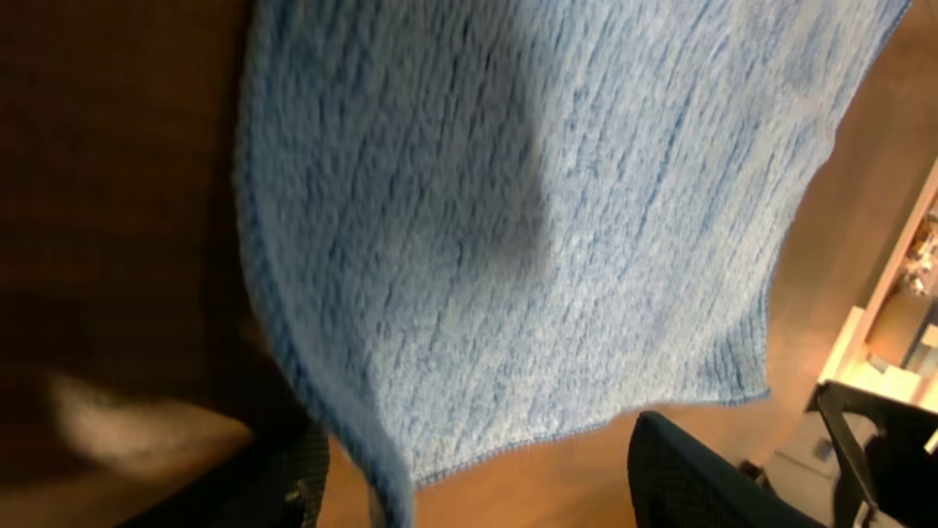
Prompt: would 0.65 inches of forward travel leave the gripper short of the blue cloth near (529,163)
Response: Yes

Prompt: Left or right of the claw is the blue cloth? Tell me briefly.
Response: From what I can see, right.

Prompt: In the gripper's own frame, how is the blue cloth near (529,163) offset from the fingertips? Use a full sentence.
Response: Move the gripper 0.6 inches to the right, 1.7 inches up and 1.6 inches forward.

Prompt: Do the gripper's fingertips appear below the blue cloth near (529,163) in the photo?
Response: Yes.

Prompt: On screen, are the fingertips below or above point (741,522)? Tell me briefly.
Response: The fingertips appear above point (741,522) in the picture.

